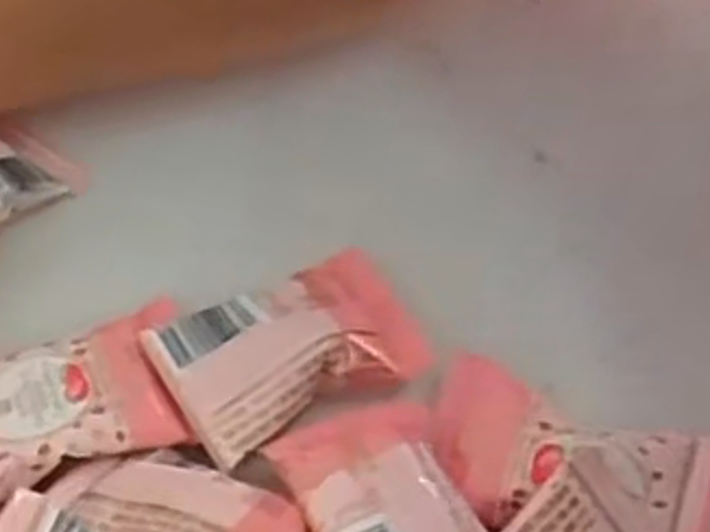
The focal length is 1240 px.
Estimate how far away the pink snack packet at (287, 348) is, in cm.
31.1
